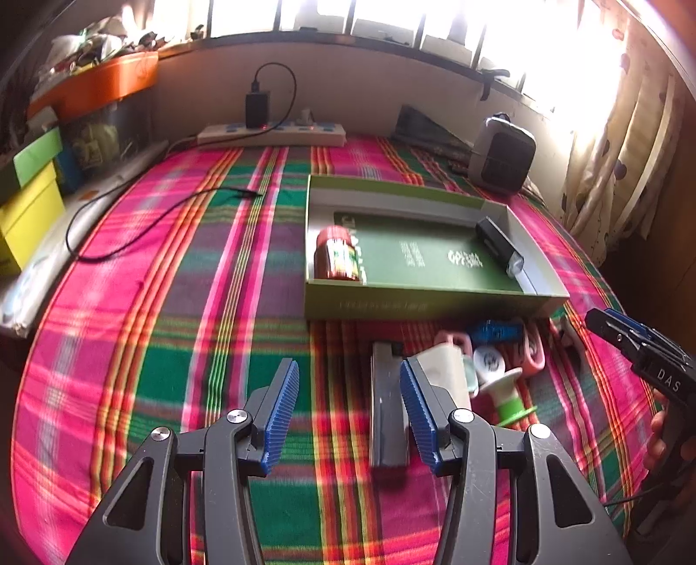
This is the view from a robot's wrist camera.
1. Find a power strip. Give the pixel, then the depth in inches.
column 270, row 135, 14.5 inches
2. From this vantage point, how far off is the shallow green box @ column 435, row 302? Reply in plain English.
The shallow green box @ column 435, row 302 has a depth from the camera of 6.7 inches.
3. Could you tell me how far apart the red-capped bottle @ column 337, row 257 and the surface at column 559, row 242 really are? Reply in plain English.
The vector from the red-capped bottle @ column 337, row 257 to the surface at column 559, row 242 has a length of 15.9 inches.
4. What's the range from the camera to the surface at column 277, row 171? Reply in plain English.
The camera sees the surface at column 277, row 171 at a depth of 12.3 inches.
